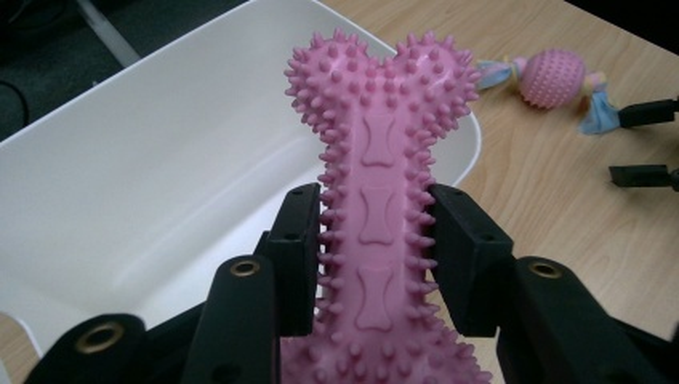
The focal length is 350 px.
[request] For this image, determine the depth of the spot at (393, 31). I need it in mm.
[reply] 424 millimetres
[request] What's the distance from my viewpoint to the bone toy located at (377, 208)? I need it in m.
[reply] 0.079 metres
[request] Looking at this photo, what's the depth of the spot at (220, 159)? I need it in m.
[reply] 0.300 metres
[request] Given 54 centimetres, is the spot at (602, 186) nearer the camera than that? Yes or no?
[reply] yes
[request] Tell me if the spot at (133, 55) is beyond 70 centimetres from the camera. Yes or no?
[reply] yes
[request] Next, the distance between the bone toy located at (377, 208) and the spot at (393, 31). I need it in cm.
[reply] 40.3 centimetres
